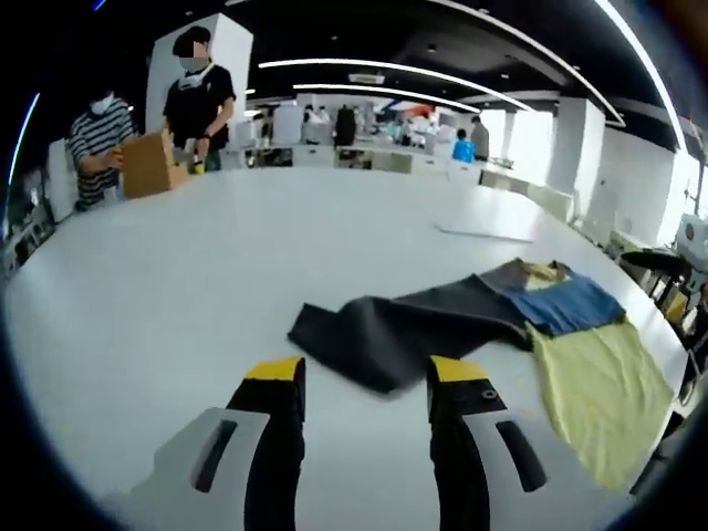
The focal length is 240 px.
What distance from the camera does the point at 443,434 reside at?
0.065 meters

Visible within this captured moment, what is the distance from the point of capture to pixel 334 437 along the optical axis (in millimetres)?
131

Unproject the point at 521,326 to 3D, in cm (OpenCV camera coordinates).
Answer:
(19.0, 8.0, 22.9)

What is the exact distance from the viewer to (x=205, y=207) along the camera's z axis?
0.496m

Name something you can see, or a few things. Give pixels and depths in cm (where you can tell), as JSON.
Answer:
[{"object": "white table", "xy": [222, 266], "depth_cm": 29.2}, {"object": "cardboard box", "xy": [149, 165]}]

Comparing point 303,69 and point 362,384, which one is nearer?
point 362,384

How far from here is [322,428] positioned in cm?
13.6

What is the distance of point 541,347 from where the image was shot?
0.194 m

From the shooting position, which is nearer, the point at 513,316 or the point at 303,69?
the point at 513,316

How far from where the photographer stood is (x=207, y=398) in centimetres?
13.4

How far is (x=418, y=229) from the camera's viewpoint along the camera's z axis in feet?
1.490

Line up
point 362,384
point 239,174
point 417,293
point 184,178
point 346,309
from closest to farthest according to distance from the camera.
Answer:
point 362,384 → point 346,309 → point 417,293 → point 184,178 → point 239,174

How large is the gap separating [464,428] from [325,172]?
0.936 metres

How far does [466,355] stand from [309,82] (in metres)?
6.793

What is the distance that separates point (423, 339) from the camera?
218 mm

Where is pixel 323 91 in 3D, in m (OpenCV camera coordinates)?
(-1.094, -4.596, 5.099)

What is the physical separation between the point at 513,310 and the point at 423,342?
14.5 centimetres

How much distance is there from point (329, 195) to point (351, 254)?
31.1 centimetres
